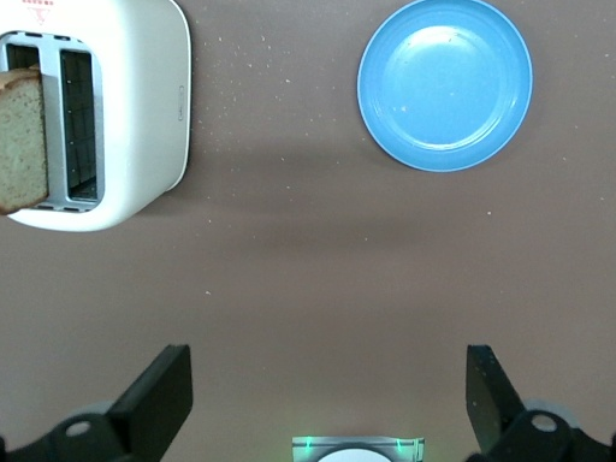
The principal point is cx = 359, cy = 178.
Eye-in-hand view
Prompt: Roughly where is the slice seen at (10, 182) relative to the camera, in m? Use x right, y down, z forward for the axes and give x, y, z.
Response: (-0.268, 0.003, 0.353)

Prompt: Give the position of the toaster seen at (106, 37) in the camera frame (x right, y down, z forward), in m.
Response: (-0.202, -0.112, 0.368)

